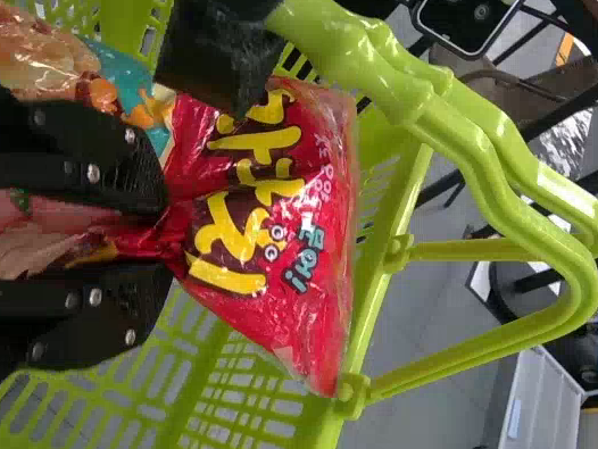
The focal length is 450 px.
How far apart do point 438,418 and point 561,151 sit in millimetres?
2209

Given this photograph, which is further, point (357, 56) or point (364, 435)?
point (364, 435)

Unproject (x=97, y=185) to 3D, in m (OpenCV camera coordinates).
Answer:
(-0.062, -0.012, 0.141)

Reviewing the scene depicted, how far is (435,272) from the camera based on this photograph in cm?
172.9

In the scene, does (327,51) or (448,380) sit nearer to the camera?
(327,51)

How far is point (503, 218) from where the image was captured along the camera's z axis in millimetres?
99

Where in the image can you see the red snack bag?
[320, 205]

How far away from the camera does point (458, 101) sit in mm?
94

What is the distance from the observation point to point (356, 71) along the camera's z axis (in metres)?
0.081

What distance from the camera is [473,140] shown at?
0.088 meters

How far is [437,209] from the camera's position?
188.1 cm

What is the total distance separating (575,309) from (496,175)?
0.063 meters

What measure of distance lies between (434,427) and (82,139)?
60.97 inches

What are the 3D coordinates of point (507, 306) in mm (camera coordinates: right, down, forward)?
(865, 341, 1801)

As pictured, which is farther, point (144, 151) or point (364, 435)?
point (364, 435)

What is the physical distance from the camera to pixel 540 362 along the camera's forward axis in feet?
5.564

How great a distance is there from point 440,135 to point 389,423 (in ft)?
4.687

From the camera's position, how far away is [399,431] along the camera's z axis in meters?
1.353
